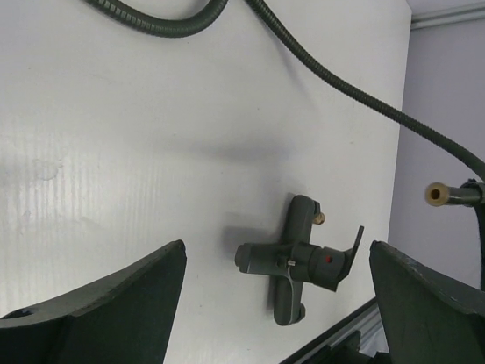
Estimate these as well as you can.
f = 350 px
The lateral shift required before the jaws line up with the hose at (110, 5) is 12.0 cm to the left.
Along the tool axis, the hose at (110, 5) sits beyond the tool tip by 18.1 cm.
